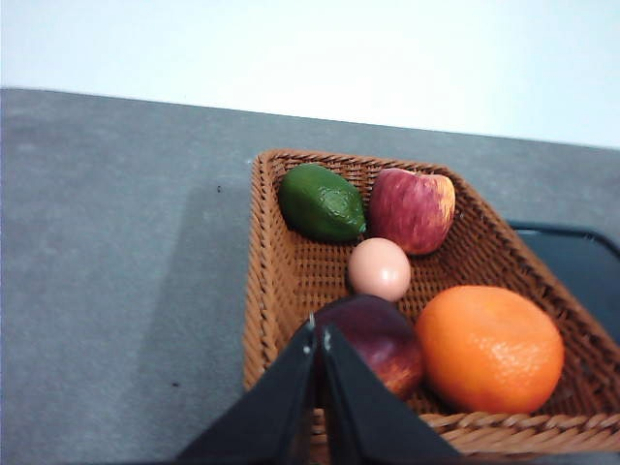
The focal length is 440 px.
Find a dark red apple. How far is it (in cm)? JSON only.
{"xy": [369, 320], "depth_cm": 21.5}
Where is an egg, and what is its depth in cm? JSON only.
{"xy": [380, 268], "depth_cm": 29.4}
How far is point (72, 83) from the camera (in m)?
0.648
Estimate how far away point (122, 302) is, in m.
0.300
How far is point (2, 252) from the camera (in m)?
0.325
